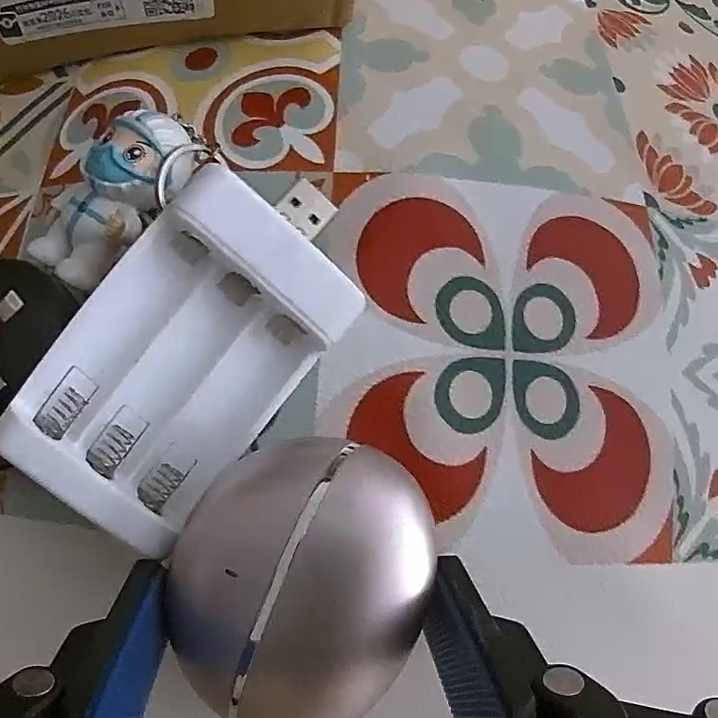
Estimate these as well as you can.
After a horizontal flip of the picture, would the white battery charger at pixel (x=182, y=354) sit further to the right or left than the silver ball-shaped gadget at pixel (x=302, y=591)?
Right.

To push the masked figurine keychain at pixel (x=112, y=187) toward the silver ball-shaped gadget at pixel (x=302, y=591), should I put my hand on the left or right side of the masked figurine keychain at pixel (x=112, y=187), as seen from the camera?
Left.

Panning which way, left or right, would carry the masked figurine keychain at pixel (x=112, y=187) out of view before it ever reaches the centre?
Right.

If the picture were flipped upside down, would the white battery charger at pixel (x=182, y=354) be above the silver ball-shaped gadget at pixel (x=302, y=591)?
No.

